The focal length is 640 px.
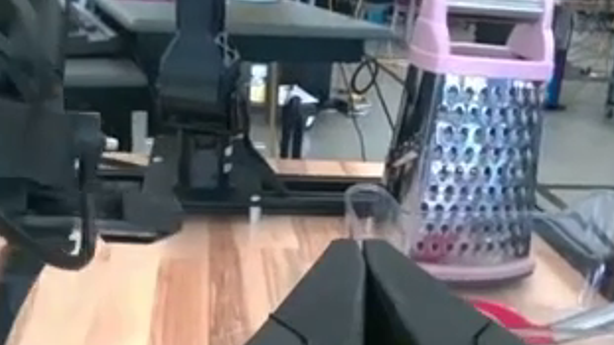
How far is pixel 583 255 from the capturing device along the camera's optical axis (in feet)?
2.024

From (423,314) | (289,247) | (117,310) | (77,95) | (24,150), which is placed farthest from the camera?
(77,95)

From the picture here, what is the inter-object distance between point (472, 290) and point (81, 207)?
368 mm

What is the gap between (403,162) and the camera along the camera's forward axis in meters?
0.573

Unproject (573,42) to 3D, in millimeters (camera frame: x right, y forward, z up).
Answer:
(2087, 4985, 1022)

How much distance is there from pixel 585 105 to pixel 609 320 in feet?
16.536

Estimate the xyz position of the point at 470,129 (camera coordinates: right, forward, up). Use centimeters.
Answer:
(13.8, 54.0, 3.7)

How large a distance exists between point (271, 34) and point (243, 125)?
419 millimetres

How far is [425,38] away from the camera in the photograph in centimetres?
52.6

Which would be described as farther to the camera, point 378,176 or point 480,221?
point 378,176

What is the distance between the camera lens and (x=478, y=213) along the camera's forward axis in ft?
1.846

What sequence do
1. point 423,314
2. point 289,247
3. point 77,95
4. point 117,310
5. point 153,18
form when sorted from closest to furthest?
point 423,314 → point 117,310 → point 289,247 → point 77,95 → point 153,18

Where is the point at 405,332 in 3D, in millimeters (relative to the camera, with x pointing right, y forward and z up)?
(11, 73, -18)

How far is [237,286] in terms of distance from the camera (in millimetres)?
543

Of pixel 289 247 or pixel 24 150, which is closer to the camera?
pixel 24 150

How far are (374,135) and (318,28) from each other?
6.868ft

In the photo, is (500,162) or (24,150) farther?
(500,162)

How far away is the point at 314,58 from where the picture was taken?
43.44 inches

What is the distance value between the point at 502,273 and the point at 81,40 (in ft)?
2.490

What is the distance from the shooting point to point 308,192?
720 mm

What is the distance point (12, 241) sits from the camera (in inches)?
11.39

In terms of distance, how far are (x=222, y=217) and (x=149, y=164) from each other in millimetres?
104

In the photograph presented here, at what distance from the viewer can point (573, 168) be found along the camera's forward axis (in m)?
3.713
